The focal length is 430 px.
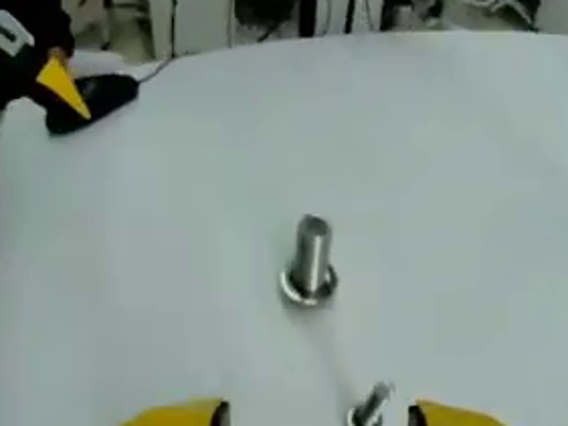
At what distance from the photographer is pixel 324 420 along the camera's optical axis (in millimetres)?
220

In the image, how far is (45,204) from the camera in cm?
32.9

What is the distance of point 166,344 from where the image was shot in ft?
0.824

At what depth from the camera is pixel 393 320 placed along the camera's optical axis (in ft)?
0.875

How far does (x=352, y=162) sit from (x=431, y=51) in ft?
0.974

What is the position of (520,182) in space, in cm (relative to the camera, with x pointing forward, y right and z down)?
(36.6, 22.5, -3.0)

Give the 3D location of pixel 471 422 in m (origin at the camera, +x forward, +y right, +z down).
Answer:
(0.081, 0.042, 0.047)

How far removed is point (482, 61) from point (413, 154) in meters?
0.283

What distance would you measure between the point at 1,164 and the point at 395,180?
383 millimetres

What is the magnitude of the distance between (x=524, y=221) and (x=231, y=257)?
24.9 cm

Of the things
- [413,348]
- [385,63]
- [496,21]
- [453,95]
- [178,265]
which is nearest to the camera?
[413,348]

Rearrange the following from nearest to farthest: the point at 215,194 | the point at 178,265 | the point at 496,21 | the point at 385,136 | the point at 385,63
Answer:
the point at 178,265
the point at 215,194
the point at 385,136
the point at 385,63
the point at 496,21

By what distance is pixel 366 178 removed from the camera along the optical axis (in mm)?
359

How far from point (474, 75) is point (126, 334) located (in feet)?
1.667

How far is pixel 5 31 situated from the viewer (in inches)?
8.63

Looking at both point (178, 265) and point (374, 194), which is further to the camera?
point (374, 194)

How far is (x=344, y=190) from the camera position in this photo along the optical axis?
13.69 inches

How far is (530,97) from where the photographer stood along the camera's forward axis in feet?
1.590

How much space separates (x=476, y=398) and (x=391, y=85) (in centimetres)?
36.0

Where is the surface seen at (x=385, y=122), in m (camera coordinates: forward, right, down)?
(0.420, 0.102, -0.093)

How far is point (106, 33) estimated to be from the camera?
236.6 cm

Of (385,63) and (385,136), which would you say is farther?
(385,63)

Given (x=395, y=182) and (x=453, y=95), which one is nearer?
(x=395, y=182)
